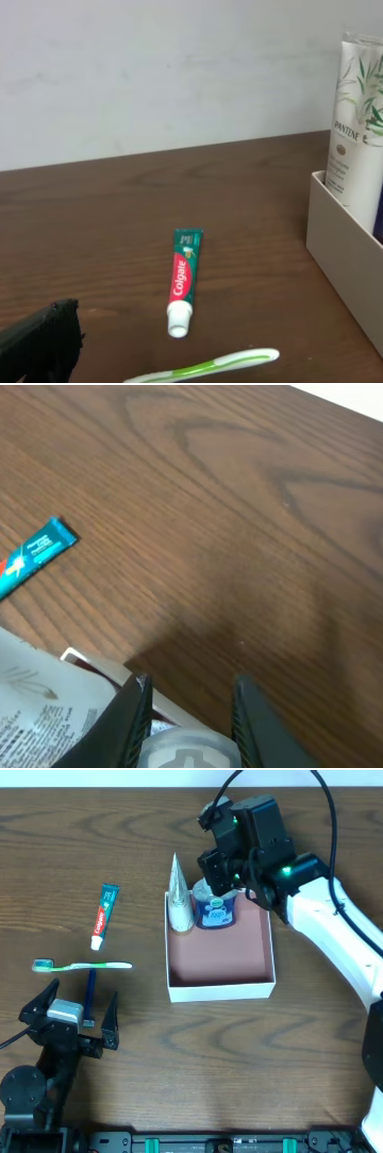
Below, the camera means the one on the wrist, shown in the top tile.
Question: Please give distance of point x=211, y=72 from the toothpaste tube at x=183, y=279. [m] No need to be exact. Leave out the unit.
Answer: 0.37

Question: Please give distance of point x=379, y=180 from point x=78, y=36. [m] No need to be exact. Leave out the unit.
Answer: 0.46

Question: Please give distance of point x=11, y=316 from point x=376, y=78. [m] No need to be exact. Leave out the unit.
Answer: 0.37

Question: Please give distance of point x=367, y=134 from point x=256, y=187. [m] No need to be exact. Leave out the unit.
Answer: 0.24

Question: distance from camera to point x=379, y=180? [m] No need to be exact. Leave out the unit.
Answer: 0.27

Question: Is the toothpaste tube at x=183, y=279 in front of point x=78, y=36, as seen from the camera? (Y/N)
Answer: Y.

